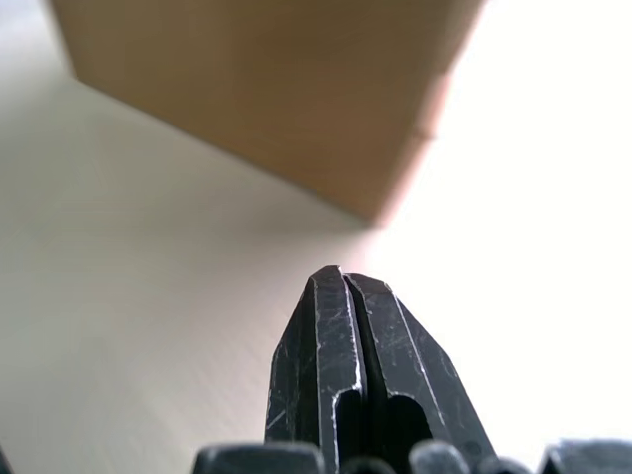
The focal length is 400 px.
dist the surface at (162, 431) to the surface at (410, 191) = 5.7 inches
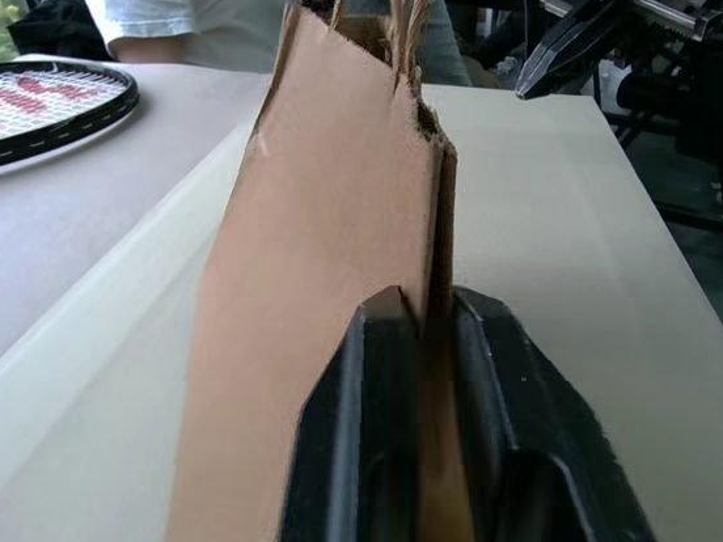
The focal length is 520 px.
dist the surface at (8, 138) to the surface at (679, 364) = 19.4 inches
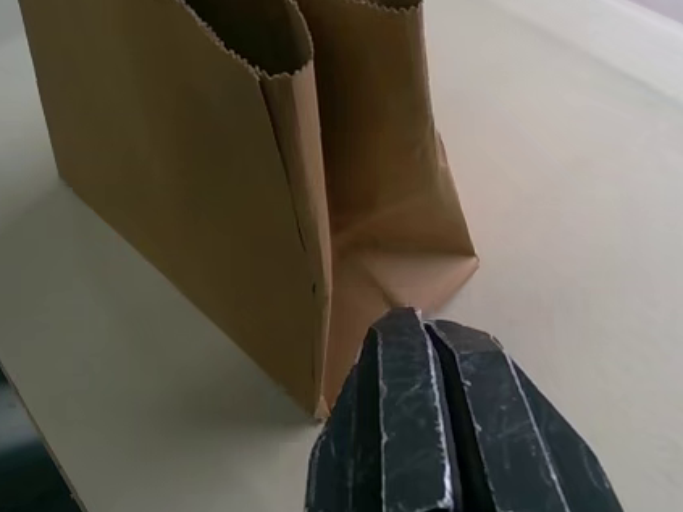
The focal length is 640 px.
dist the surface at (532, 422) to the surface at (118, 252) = 9.8 inches
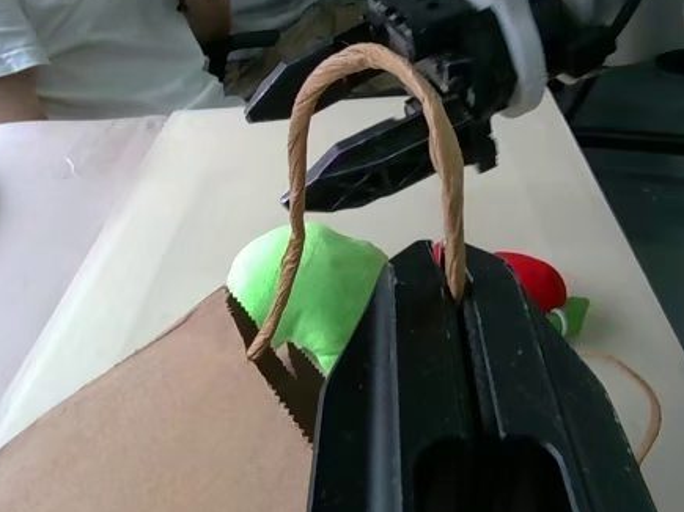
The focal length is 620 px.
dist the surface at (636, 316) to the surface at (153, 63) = 30.1 inches
